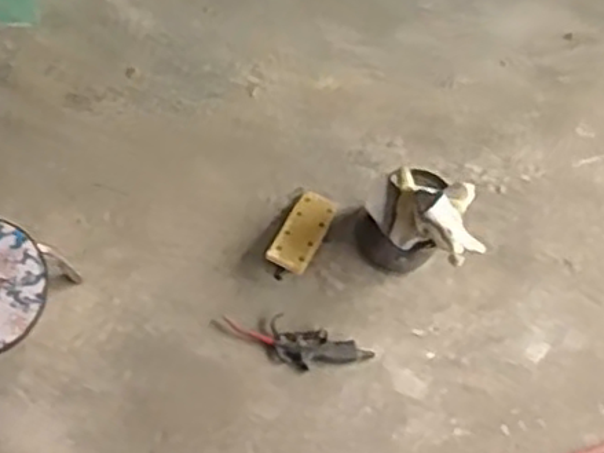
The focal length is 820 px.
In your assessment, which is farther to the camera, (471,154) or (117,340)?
(471,154)

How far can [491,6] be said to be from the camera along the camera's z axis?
6.033ft

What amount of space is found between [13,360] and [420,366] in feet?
2.368

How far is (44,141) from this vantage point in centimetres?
159.9

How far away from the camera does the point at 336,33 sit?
5.645ft

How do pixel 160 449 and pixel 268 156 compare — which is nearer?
pixel 160 449

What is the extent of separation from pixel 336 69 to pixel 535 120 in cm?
40.8

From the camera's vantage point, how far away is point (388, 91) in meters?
1.715

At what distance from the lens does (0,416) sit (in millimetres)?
1373

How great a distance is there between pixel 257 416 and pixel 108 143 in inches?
23.87

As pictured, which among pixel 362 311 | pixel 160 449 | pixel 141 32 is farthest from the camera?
pixel 141 32

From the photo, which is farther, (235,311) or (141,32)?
(141,32)

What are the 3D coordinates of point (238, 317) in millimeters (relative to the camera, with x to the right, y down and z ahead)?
(-117, 165, 1507)

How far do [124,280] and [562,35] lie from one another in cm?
106.2

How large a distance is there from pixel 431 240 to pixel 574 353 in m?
0.364

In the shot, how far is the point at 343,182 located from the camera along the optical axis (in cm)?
164.7

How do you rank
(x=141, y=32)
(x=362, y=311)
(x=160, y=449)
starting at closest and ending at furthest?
1. (x=160, y=449)
2. (x=362, y=311)
3. (x=141, y=32)

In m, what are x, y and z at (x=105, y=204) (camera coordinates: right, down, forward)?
(-0.382, -0.042, 1.566)

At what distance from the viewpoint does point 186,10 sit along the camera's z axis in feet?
5.658

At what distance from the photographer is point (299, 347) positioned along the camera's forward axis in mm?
1498

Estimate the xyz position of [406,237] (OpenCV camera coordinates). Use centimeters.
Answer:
(16.9, 1.7, 141.3)

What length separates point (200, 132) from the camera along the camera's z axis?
1642 mm

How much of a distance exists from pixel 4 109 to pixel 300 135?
0.612 m
